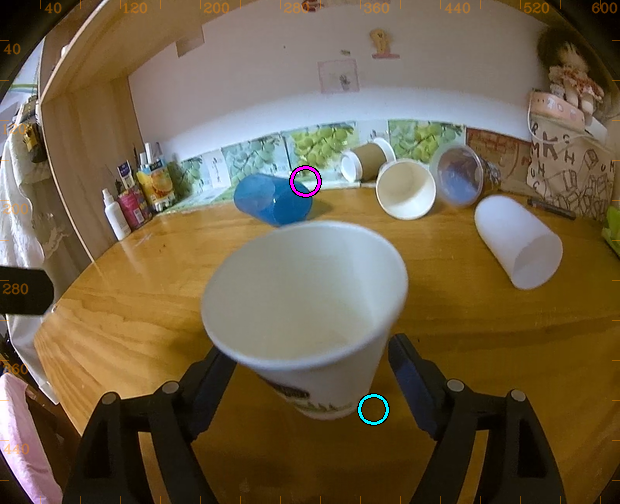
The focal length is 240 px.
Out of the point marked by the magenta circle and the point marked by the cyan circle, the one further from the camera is the point marked by the magenta circle.
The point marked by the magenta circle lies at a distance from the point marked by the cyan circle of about 41.1 cm.
